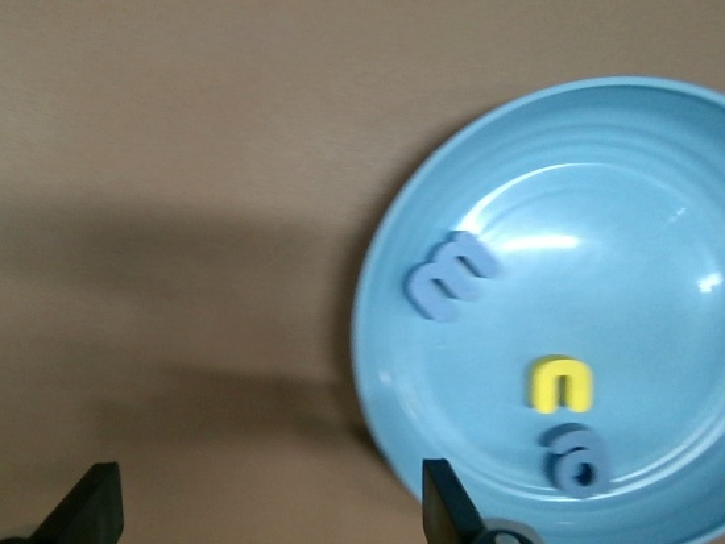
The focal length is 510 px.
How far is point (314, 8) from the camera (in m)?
0.21
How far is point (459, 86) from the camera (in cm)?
21.1
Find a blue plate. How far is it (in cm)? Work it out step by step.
Location: (588, 183)
Endpoints: (539, 92), (539, 531)
Span in the image = 531 - 92 = 439 px
Actual span ≈ 18.3 cm
Distance from the camera = focal length × actual span / span in the image = 510 × 18.3 / 439 = 21.3 cm
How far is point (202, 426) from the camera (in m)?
0.23
